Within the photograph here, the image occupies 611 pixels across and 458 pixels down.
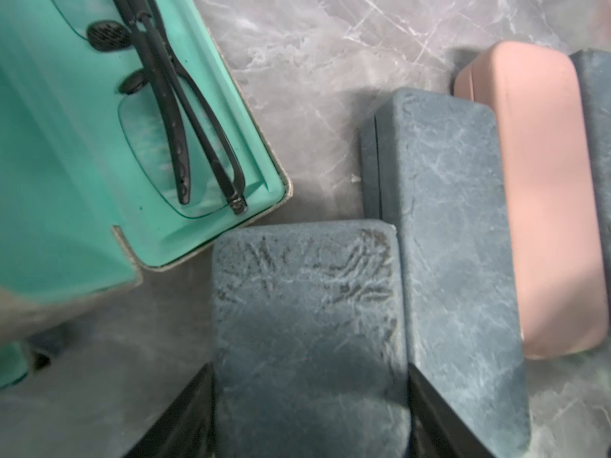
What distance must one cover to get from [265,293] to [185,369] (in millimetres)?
56

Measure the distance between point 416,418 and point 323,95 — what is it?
13.9 centimetres

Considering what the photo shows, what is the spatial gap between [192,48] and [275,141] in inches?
1.97

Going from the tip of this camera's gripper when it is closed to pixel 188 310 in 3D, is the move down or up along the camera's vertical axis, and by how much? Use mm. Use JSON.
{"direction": "up", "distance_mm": 18}

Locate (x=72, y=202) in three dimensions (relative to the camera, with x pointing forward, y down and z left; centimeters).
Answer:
(10.1, -1.0, 8.8)

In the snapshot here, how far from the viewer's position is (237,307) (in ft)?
0.29

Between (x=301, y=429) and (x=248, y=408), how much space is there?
0.02 metres

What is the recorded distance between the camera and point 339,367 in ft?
0.27

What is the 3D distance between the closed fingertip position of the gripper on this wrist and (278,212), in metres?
0.07

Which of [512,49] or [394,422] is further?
[512,49]

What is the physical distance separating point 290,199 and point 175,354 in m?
0.08

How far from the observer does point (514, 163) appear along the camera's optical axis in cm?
13.1

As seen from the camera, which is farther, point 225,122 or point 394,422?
point 225,122

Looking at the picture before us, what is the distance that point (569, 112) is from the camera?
0.15 meters

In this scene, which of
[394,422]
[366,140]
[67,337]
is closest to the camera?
[394,422]

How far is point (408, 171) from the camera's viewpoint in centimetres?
11.2

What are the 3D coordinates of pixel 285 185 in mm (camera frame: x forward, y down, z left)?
(123, -19, 10)

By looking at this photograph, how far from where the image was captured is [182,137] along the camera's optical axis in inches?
4.21

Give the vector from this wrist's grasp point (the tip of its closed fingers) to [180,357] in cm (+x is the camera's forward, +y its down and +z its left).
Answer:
(1.6, 0.0, 5.7)

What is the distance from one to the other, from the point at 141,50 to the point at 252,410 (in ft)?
0.43

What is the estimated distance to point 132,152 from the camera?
0.11 metres

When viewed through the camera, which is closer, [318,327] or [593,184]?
[318,327]

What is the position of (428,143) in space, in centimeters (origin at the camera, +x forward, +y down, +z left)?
(11.6, -3.7, -5.7)

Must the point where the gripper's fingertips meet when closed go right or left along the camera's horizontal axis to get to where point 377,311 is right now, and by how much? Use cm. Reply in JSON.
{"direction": "right", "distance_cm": 2.0}

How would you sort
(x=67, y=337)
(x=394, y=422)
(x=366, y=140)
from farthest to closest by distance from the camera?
(x=366, y=140)
(x=67, y=337)
(x=394, y=422)

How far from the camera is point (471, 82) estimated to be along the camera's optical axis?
0.15 meters

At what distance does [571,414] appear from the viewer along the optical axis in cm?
16.4
